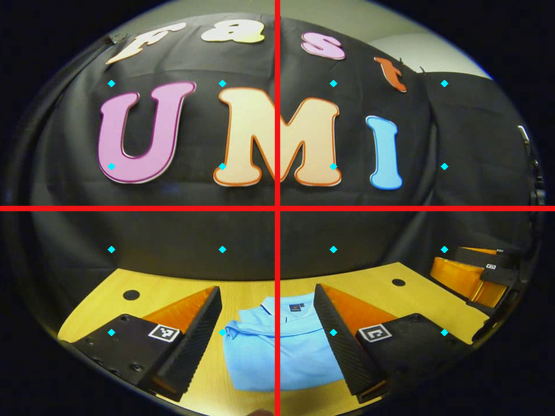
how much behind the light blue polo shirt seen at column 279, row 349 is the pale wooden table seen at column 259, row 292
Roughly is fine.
Approx. 204mm
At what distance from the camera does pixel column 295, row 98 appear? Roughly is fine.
Approx. 418mm
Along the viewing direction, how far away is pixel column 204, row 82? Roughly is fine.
Approx. 350mm
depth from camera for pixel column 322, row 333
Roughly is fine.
Approx. 290mm
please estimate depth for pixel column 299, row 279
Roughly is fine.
Approx. 516mm
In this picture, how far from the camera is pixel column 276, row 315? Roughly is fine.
Approx. 346mm
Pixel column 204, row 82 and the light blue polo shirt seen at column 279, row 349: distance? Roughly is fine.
Approx. 707mm
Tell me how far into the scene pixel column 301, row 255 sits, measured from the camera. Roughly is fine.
Approx. 508mm
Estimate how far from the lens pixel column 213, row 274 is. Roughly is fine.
Approx. 466mm
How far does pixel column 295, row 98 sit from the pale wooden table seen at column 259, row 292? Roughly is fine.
Approx. 601mm
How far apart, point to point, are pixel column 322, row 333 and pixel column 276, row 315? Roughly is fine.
Approx. 115mm
